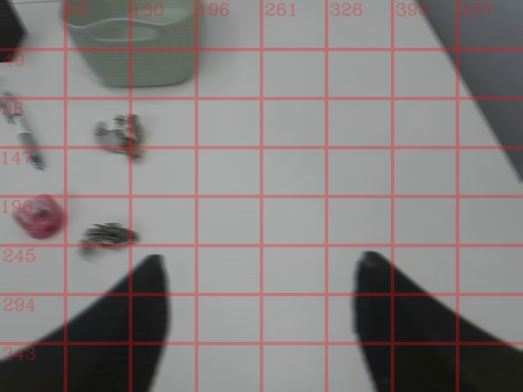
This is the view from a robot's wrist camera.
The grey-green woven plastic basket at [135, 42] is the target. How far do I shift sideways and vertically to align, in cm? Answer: left: 12.8 and up: 2.9
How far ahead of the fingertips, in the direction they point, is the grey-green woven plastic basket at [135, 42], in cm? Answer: 36.7
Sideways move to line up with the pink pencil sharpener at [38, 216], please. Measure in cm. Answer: left: 20.1
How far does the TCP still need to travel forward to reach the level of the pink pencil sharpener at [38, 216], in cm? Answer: 23.3
